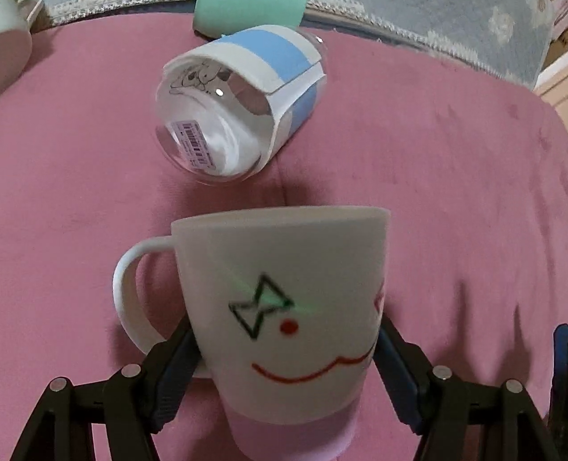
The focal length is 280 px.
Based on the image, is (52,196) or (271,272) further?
(52,196)

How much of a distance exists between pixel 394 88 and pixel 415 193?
0.132 meters

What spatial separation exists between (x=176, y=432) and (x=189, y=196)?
0.431 feet

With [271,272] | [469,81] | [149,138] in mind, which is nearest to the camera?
[271,272]

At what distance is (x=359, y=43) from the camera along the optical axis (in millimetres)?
268

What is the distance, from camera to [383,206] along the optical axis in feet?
0.601

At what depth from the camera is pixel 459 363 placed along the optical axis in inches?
6.10

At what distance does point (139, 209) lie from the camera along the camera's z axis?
0.137 metres

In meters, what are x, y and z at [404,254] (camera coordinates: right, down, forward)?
(0.082, 0.015, 0.174)

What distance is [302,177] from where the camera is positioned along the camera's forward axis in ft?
0.605

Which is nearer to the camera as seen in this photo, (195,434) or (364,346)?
(364,346)

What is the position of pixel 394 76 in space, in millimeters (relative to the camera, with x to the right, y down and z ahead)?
(124, -175, 257)

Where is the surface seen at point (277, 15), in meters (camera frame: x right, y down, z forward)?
(-0.005, -0.174, 0.171)

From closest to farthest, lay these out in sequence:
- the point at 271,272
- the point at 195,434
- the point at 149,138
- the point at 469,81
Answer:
the point at 271,272
the point at 195,434
the point at 149,138
the point at 469,81

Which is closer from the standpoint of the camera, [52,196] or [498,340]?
[52,196]

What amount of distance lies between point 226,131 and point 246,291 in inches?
3.70

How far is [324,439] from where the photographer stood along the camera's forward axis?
0.085 m

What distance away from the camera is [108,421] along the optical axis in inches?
1.85

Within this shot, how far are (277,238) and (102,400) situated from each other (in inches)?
2.87

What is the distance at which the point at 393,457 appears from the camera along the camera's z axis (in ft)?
0.417

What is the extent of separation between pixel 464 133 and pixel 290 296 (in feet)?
1.019

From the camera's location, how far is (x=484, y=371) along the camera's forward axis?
15.6 centimetres

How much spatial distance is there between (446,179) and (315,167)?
122mm
